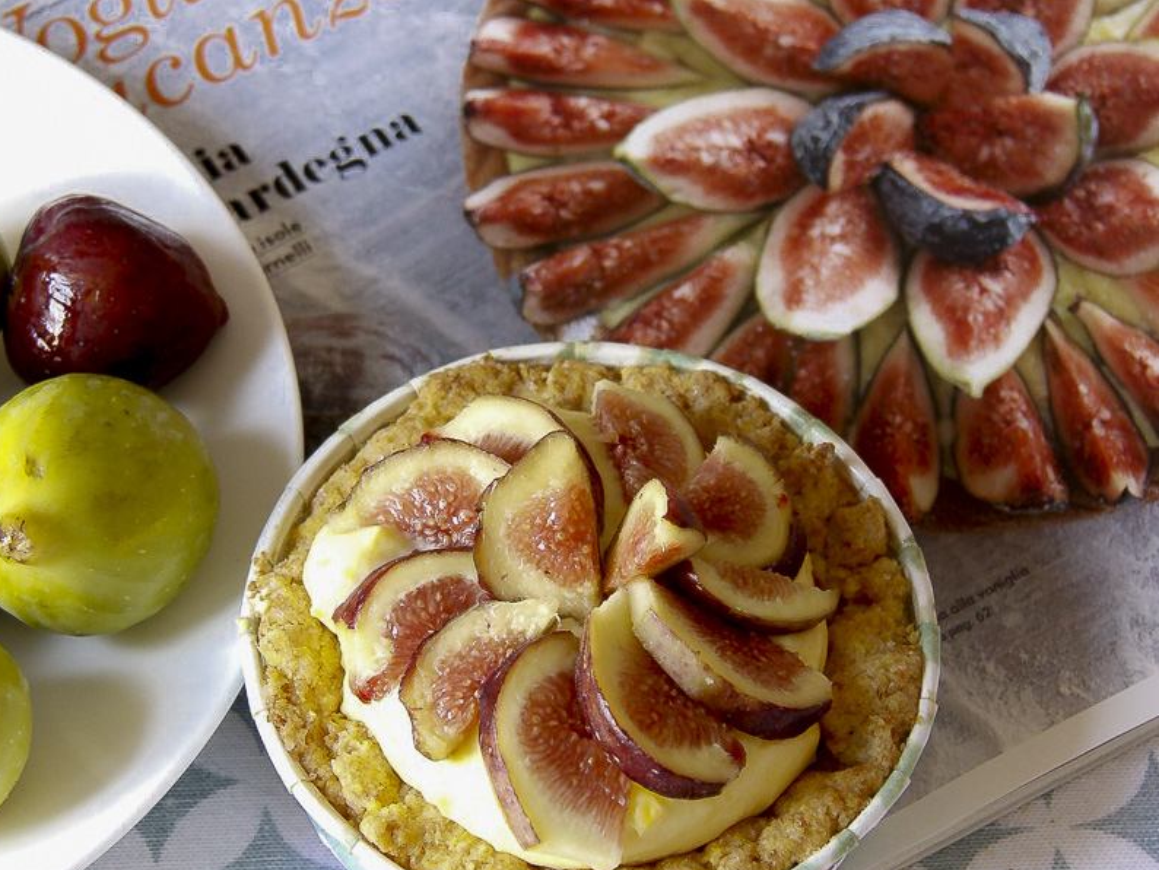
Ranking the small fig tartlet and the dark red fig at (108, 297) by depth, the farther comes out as the dark red fig.
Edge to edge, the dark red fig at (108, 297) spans 3 cm.
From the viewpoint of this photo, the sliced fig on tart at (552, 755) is 33 cm away.
